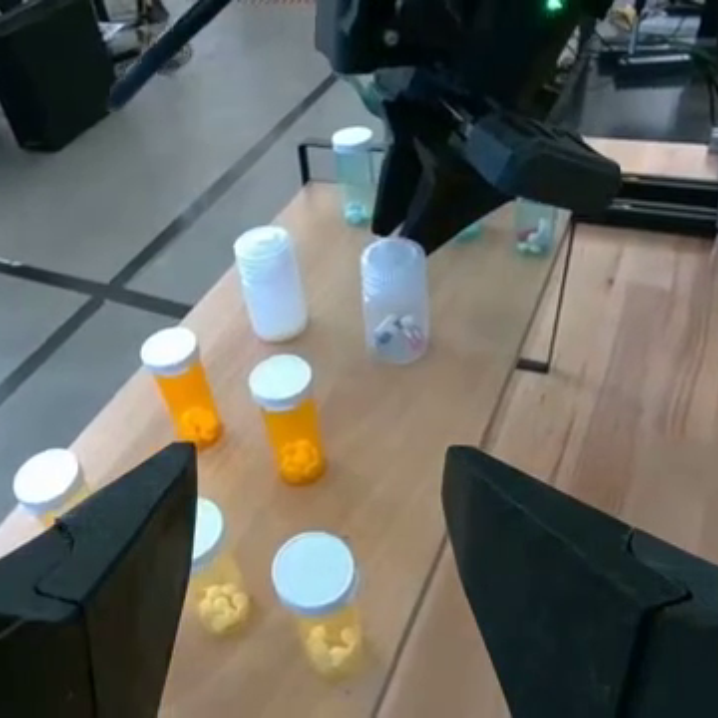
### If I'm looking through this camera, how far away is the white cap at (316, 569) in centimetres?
20.1 cm

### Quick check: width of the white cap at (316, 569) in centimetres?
2.7 cm

